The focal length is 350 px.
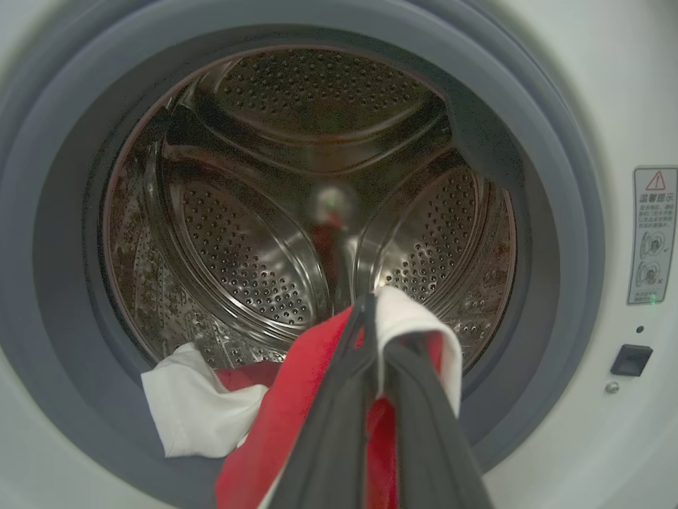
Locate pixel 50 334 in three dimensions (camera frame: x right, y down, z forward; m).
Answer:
(-0.153, 0.043, 0.197)

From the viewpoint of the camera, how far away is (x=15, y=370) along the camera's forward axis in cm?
19.3

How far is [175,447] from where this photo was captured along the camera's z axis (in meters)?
0.236

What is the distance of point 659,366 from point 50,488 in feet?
1.260

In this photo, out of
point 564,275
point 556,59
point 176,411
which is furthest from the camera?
point 176,411

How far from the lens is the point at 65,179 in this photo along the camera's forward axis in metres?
0.190

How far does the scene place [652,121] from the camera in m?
0.129

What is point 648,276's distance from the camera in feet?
0.523

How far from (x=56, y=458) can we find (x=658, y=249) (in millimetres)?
360

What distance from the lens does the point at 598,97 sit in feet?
0.417

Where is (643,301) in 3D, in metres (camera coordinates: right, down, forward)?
(0.160, 0.025, 0.165)

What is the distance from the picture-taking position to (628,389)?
190 mm

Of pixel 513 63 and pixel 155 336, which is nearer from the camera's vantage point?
pixel 513 63

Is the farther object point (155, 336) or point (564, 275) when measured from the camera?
point (155, 336)

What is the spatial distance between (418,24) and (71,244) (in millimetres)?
217

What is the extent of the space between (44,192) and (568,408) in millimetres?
311

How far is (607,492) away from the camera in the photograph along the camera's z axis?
208 mm

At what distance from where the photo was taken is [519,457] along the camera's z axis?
21.9cm

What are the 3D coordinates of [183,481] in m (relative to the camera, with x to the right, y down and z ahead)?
(-0.100, 0.147, 0.235)

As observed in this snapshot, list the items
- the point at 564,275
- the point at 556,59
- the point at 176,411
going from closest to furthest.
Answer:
the point at 556,59, the point at 564,275, the point at 176,411

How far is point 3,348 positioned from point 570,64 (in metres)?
0.294

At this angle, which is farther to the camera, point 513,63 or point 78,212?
point 78,212

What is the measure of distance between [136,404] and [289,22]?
0.243m
